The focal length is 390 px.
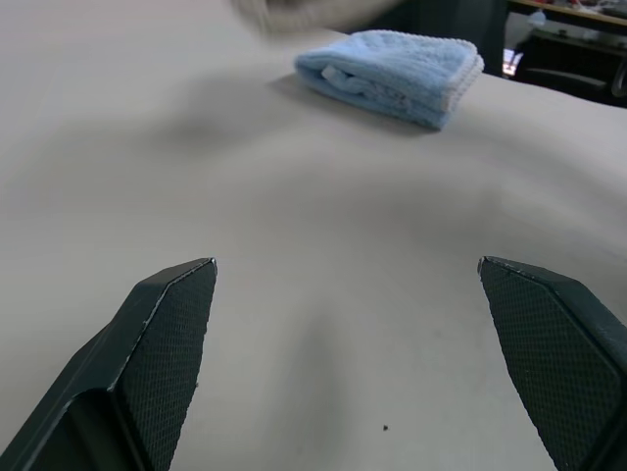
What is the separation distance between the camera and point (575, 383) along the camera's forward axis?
0.065 m

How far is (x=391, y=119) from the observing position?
0.363 m

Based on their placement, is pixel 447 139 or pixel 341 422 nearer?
pixel 341 422

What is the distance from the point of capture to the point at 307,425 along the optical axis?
0.128 m

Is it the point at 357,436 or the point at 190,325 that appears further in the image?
the point at 357,436

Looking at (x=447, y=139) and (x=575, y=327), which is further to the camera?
(x=447, y=139)

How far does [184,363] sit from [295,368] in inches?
2.81

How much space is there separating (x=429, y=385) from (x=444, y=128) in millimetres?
281

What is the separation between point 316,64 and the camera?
1.226ft

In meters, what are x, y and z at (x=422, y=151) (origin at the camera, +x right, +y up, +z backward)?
(0.090, 0.070, -0.318)

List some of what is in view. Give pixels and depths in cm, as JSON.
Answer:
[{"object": "blue towel", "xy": [392, 72], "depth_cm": 34.4}]

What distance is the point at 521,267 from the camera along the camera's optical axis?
0.293 ft

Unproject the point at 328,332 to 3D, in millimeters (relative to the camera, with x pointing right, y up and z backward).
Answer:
(6, -39, -159)

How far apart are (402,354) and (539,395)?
84 millimetres

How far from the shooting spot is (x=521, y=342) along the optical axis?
0.082 metres

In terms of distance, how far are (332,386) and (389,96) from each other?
0.950 feet

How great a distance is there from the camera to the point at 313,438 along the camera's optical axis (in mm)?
125

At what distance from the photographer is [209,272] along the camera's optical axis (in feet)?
0.323
